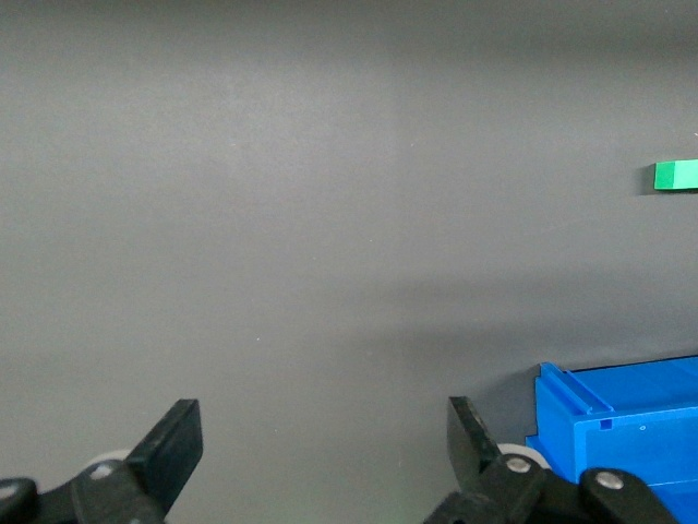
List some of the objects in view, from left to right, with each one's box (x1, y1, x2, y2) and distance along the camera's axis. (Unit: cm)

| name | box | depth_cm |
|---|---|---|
| blue plastic bin | [527, 357, 698, 524] | 47.0 |
| green block | [654, 159, 698, 190] | 54.5 |

